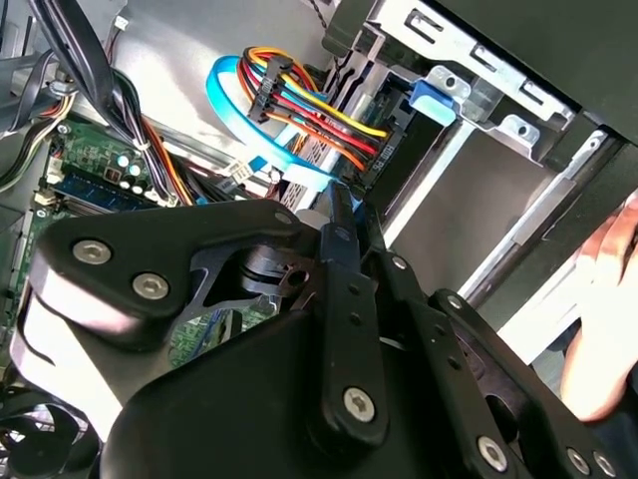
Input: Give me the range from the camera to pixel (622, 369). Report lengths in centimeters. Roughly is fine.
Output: 42 centimeters
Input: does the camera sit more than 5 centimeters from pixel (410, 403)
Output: yes
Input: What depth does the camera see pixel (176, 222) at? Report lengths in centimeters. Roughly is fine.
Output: 9 centimeters
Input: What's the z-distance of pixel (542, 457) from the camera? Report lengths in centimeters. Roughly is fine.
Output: 8 centimeters
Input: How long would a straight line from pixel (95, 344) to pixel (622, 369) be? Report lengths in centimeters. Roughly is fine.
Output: 52 centimeters
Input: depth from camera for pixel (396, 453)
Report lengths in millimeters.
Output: 67 millimeters
